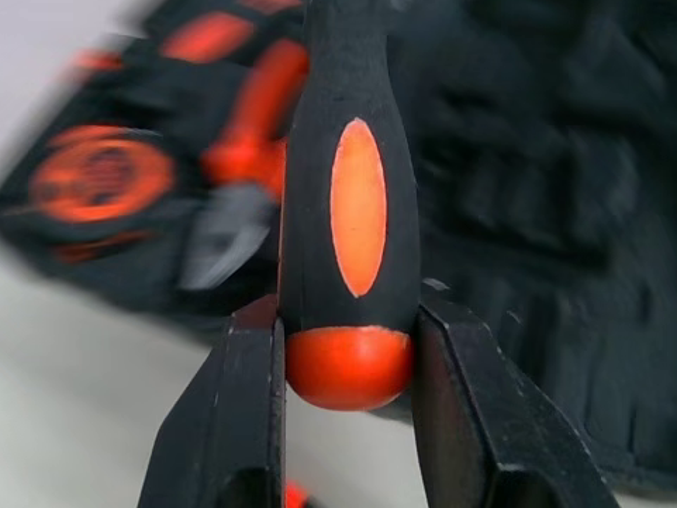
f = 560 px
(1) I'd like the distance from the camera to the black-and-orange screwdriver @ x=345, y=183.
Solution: 3.6 inches
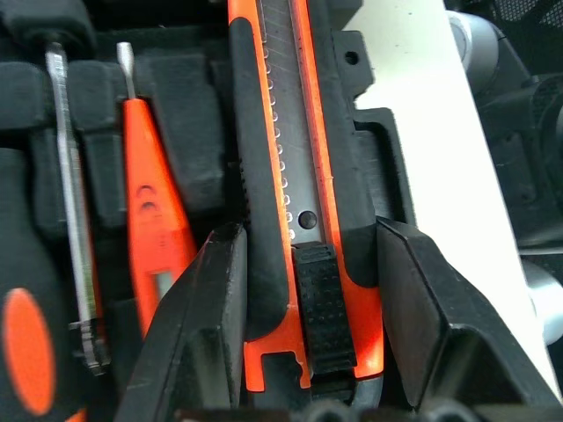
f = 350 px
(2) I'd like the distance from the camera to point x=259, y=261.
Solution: 3.7 inches
